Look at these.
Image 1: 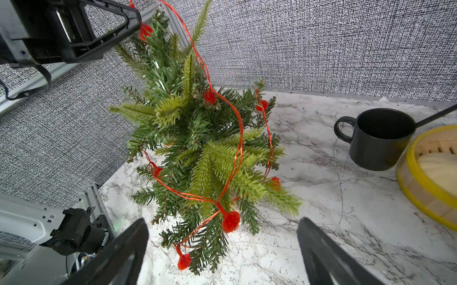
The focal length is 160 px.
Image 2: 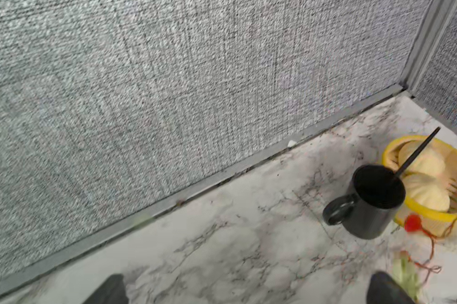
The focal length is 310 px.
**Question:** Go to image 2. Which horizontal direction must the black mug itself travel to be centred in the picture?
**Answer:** left

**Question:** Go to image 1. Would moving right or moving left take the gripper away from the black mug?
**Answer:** left

